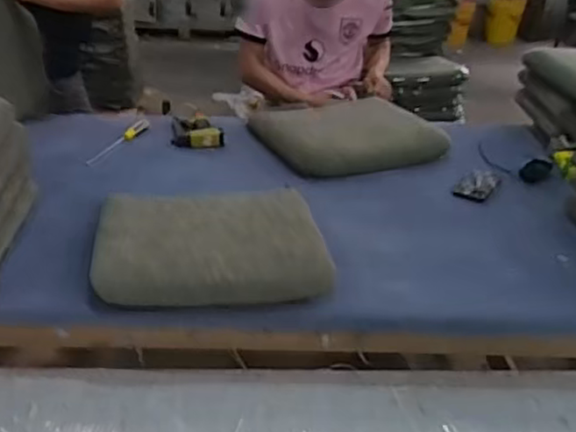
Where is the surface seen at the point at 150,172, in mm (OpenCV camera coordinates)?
(-352, -112, 1689)

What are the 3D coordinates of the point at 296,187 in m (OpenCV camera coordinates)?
(0.018, -0.064, 1.567)

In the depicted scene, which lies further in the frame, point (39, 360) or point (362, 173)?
point (39, 360)

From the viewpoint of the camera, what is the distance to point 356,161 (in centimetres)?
173.2

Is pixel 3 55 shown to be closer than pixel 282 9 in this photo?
Yes

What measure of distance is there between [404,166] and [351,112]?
19.6 cm

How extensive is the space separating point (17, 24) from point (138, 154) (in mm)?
476

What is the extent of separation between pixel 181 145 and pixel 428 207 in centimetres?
68.2

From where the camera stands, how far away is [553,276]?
1369mm

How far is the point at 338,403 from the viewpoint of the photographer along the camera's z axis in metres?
1.20

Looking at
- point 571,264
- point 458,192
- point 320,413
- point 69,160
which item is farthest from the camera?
point 69,160

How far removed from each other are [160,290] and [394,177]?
817 millimetres

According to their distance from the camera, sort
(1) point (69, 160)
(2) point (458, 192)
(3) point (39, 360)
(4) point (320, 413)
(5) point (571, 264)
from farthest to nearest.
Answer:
(3) point (39, 360)
(1) point (69, 160)
(2) point (458, 192)
(5) point (571, 264)
(4) point (320, 413)

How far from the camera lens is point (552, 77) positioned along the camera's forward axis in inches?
78.32

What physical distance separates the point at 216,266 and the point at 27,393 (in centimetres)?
41.1

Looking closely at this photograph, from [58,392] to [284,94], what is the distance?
1387 mm

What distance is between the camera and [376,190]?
1708mm

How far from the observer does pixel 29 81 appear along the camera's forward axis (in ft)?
6.13

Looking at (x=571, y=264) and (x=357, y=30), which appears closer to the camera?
(x=571, y=264)

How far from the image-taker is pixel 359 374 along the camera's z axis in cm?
126.5

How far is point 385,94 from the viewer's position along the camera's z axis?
7.132 ft

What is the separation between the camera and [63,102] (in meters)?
1.99

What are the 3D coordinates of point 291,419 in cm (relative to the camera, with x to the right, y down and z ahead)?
(0.5, 35.0, 114.3)
